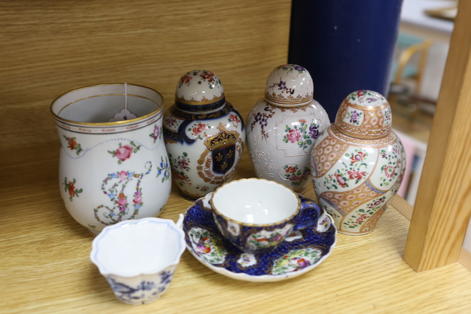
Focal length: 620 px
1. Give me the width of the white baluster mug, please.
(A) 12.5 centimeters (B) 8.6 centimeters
A
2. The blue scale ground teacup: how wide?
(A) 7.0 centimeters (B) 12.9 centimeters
A
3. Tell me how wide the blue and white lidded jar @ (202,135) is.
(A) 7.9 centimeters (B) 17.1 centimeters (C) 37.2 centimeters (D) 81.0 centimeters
A
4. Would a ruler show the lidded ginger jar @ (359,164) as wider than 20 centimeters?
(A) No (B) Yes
A
